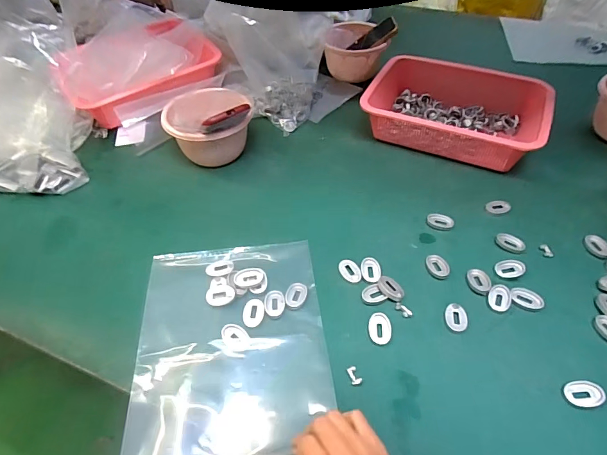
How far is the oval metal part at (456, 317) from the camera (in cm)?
48.2
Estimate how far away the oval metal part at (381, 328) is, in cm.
47.1
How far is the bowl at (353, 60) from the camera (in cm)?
88.3
